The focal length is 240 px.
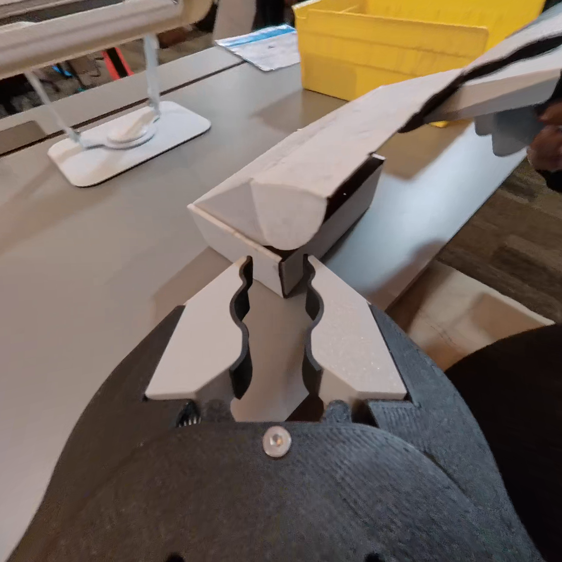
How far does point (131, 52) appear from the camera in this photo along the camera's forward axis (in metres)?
3.21

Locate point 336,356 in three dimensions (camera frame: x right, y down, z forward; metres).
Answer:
(0.017, 0.023, 0.073)

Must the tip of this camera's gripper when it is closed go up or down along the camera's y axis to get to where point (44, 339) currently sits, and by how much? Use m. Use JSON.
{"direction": "down", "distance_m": 0.065}

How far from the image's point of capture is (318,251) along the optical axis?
0.687ft

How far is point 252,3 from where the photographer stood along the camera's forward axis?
1.97 metres

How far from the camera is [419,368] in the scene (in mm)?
70

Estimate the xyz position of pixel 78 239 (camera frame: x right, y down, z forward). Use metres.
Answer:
(-0.230, -0.047, 0.267)

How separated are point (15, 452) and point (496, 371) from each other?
358 mm

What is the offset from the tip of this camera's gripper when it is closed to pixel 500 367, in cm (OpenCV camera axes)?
(17.9, 8.5, 4.0)

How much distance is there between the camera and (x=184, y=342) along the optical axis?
3.06 inches

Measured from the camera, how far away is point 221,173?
318mm

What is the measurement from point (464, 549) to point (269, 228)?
0.406 ft

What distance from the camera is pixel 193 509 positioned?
41 mm

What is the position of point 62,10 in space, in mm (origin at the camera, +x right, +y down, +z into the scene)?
(-205, -253, 221)

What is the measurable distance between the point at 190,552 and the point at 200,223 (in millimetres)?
206

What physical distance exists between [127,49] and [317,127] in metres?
4.99

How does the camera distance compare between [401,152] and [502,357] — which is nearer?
[502,357]

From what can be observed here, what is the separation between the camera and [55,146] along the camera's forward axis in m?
0.38

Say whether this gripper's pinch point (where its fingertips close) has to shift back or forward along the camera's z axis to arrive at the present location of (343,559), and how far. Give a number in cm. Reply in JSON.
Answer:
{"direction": "back", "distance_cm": 11.6}

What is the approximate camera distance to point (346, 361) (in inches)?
2.83

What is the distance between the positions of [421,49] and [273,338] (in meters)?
0.39

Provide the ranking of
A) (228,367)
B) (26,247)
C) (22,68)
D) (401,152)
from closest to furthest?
1. (228,367)
2. (22,68)
3. (26,247)
4. (401,152)

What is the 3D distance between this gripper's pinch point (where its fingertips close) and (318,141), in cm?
7.0

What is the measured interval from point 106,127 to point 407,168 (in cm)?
48.7

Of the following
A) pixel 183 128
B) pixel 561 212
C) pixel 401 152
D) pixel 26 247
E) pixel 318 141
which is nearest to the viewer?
pixel 318 141

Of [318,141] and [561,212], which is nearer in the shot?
[318,141]
